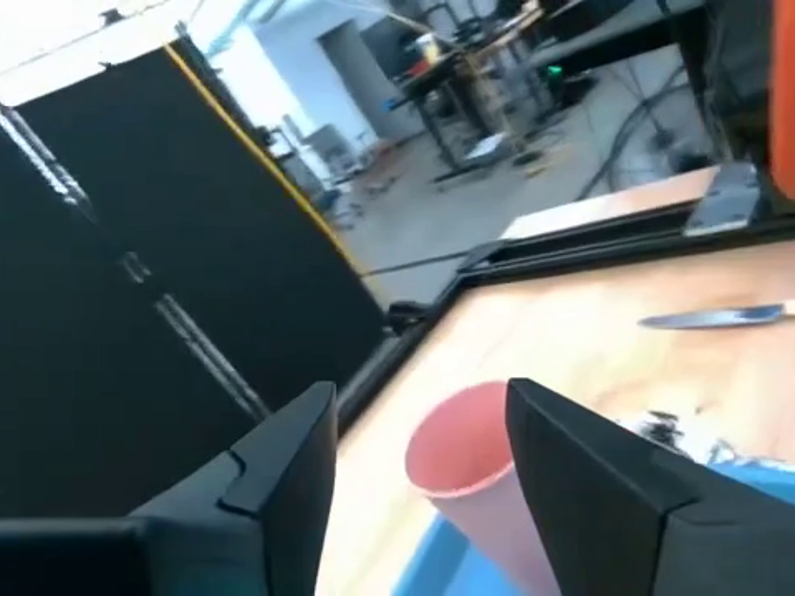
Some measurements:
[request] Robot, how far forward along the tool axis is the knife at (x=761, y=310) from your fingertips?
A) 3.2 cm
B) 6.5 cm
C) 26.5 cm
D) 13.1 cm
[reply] C
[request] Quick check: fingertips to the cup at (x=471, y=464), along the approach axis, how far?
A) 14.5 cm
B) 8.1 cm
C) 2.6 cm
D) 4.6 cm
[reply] A
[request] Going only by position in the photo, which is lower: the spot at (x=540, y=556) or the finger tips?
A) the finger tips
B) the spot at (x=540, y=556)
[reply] B
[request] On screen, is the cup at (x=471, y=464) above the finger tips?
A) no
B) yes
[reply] A
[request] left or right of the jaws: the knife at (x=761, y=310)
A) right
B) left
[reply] A
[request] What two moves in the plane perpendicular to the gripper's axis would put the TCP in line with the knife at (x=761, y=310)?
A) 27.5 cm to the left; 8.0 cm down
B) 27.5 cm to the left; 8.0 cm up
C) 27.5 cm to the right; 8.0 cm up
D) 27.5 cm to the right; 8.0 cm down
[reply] D
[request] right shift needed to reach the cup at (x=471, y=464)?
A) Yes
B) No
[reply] A
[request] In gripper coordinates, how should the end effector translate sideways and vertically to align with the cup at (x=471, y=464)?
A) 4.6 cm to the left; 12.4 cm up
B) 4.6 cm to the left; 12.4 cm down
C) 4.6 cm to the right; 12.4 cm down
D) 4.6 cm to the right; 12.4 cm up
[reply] C
